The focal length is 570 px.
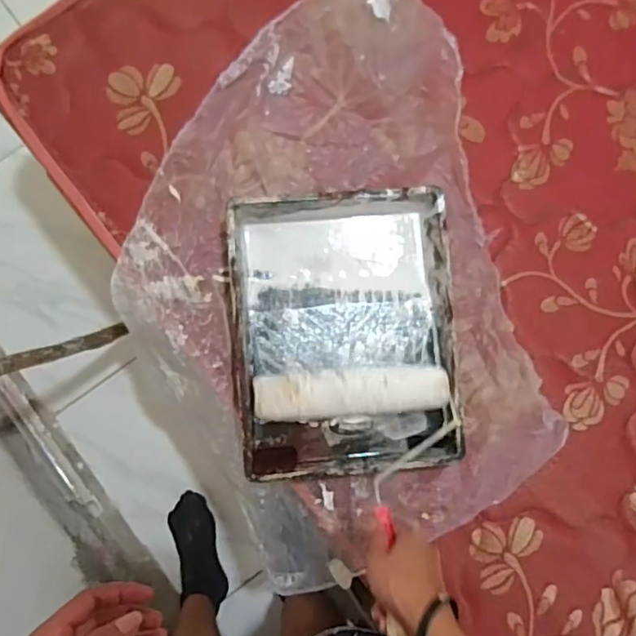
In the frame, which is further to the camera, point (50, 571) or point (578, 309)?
point (50, 571)

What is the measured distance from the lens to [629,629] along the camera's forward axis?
0.767 meters

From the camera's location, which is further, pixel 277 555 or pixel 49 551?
pixel 49 551

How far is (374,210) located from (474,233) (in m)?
0.148

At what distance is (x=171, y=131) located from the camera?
2.586ft

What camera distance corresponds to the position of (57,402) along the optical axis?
3.837 ft

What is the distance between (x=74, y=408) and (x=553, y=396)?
2.934ft

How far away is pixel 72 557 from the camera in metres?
1.054

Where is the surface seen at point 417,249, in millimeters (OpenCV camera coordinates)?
(135, -93, 778)

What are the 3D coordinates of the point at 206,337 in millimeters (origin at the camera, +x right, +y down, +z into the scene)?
(-149, 26, 768)

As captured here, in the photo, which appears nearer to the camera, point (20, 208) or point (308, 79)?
point (308, 79)

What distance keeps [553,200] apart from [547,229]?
4.4cm

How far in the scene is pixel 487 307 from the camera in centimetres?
78.5

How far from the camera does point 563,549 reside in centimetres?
77.3

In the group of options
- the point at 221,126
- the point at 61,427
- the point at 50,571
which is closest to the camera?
the point at 221,126

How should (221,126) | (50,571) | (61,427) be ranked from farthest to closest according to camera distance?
(61,427) > (50,571) > (221,126)

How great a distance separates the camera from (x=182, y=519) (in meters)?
1.110

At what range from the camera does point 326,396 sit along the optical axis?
2.293 ft

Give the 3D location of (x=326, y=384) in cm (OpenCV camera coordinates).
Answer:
(1.1, 8.1, 70.6)

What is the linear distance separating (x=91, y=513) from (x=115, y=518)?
0.155ft

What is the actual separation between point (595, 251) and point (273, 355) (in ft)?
1.573

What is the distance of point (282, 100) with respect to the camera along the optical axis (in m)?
0.788

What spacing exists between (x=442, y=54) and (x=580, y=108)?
0.782 feet
